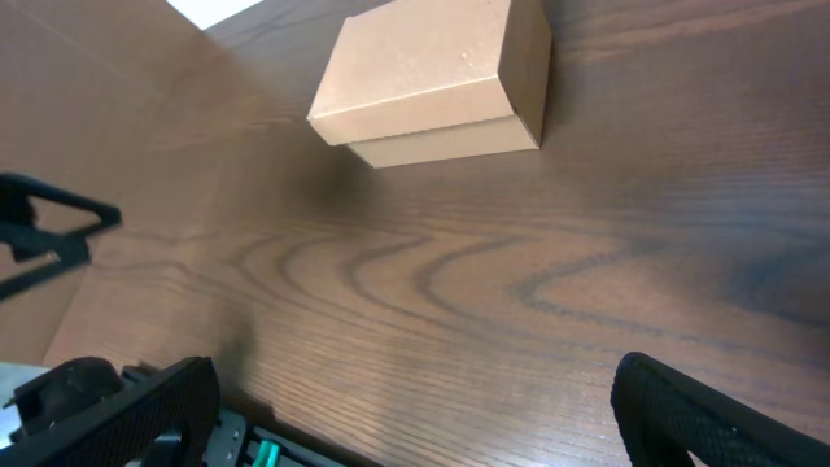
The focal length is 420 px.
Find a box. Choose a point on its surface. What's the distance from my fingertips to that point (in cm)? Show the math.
Where the fingertips would meet: pixel (410, 386), depth ≈ 9.5 cm
Box: pixel (433, 84), depth ≈ 32.8 cm
Ahead = object depth − fingertip depth = 32.8 − 9.5 = 23.3 cm
Right of the fingertips ≈ 1.8 cm
Down from the fingertips ≈ -14.9 cm
Straight-line distance = √(ahead² + right² + down²) = √(23.3² + 1.8² + (-14.9)²) = 27.7 cm
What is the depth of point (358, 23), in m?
0.432
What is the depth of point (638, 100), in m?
0.346
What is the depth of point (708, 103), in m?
0.316
